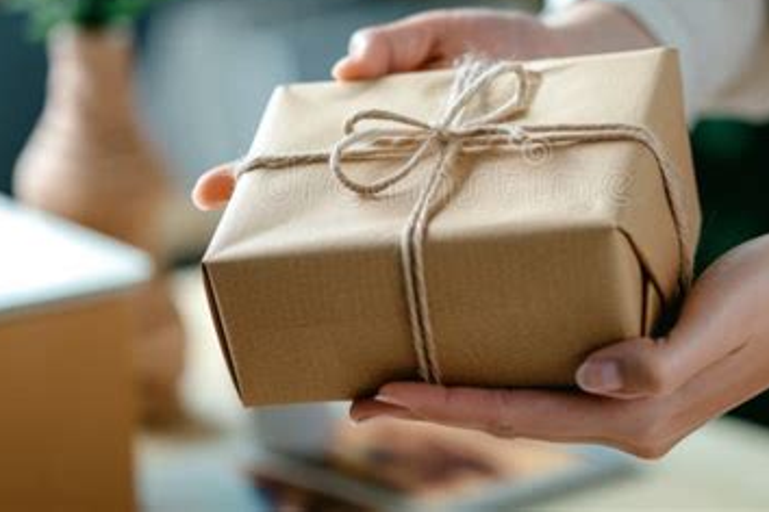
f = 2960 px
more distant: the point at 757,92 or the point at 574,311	the point at 757,92
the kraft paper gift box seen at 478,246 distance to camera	98.8 cm
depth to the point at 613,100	105.0 cm
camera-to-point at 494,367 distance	102.3 cm
